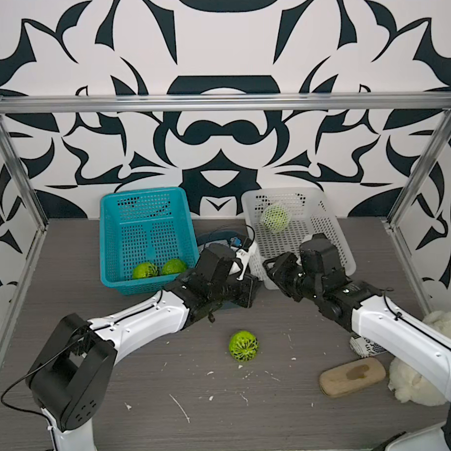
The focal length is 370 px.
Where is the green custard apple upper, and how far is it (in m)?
(243, 347), 0.880 m
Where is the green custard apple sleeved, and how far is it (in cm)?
(275, 219), 113.1 cm
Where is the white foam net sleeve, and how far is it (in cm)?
(275, 217), 112.8 cm
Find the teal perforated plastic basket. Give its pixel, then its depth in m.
(138, 226), 1.201 m
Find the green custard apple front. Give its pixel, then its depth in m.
(144, 270), 1.012 m
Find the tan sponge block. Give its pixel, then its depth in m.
(335, 380), 0.861 m
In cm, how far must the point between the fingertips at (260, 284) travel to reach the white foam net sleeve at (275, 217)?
32.9
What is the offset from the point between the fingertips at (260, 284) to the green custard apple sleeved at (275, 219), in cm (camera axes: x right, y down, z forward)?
8.5, -18.1, 26.2
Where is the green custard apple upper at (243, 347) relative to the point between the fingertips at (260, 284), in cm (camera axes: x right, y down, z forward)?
-3.9, 14.8, 1.1
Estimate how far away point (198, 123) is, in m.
1.013
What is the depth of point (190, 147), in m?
1.078
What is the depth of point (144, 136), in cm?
104.2
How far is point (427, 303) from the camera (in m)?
1.092
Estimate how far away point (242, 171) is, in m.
1.140
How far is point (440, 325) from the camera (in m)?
0.765
